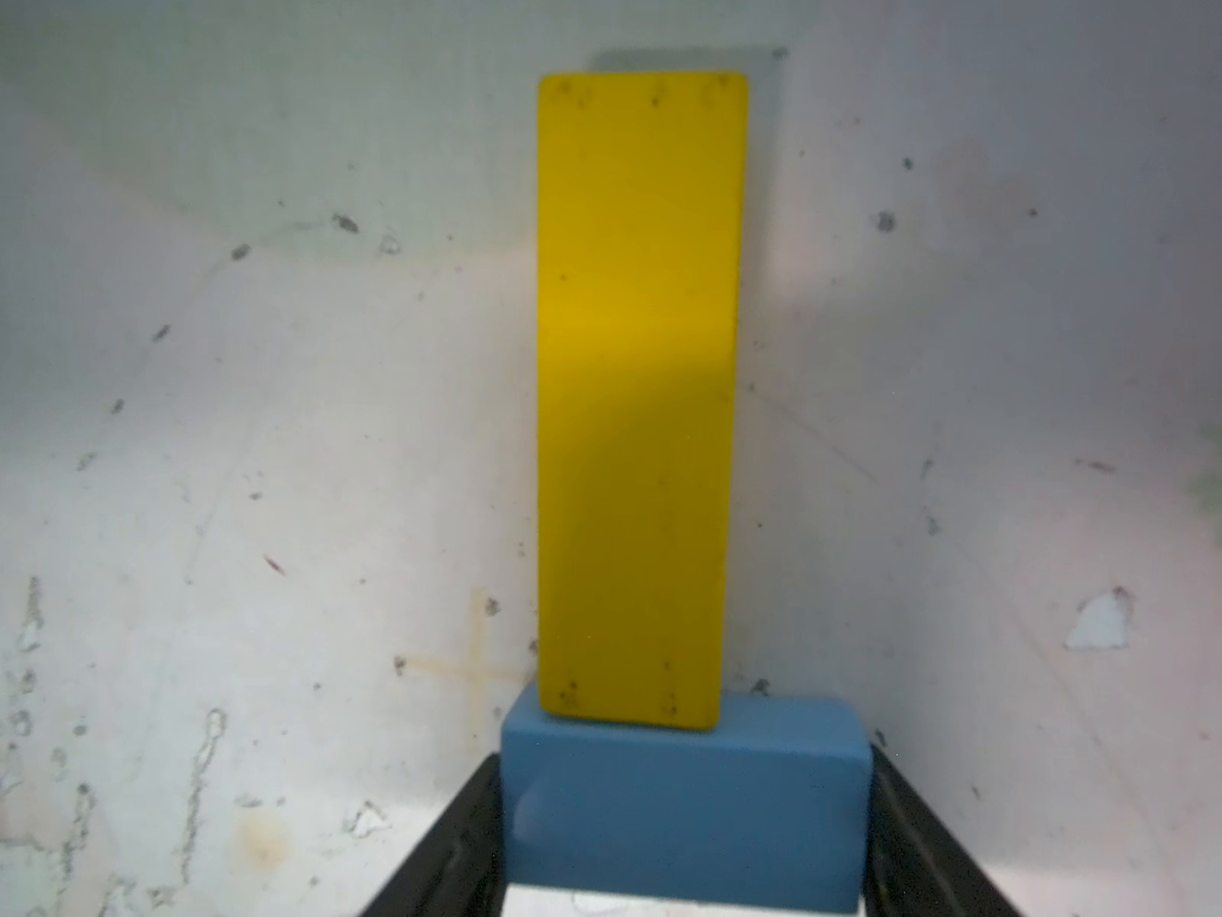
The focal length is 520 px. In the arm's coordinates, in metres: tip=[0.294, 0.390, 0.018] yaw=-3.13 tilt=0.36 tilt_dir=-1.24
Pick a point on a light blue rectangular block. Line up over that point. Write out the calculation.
Light blue rectangular block: pixel (680, 825)
Where the gripper would land: (665, 764)
Gap right in the image ≈ 0.004 m
Gap up in the image ≈ 0.000 m
Image right, in the arm's axes = (cos(yaw), sin(yaw)) = (cos(-3.13), sin(-3.13)) = (-1.000, -0.012)
Image up, in the arm's axes = (-sin(yaw), cos(yaw)) = (0.012, -1.000)
Move = gap right * image right + gap up * image up = 0.004 * (-1.000, -0.012) + 0.000 * (0.012, -1.000) = (-0.004, 0.000) m
Target = tip + move = (0.294, 0.390) + (-0.004, 0.000) = (0.290, 0.390) m
Distance to move = sqrt((-0.004)^2 + 0.000^2) = 0.004 m
Lined up already (within 0.02 m)? 0.004 < 0.02, so yes
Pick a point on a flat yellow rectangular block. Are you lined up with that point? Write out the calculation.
Flat yellow rectangular block: pixel (641, 396)
Where the gripper would land: (665, 764)
Gap right in the image ≈ -0.002 m
Gap up in the image ≈ 0.062 m
Image right, in the arm's axes = (cos(yaw), sin(yaw)) = (cos(-3.13), sin(-3.13)) = (-1.000, -0.012)
Image up, in the arm's axes = (-sin(yaw), cos(yaw)) = (0.012, -1.000)
Move = gap right * image right + gap up * image up = -0.002 * (-1.000, -0.012) + 0.062 * (0.012, -1.000) = (0.003, -0.062) m
Target = tip + move = (0.294, 0.390) + (0.003, -0.062) = (0.297, 0.328) m
Distance to move = sqrt(0.003^2 + (-0.062)^2) = 0.062 m
Lined up (within 0.02 m)? 0.062 >= 0.02, so no
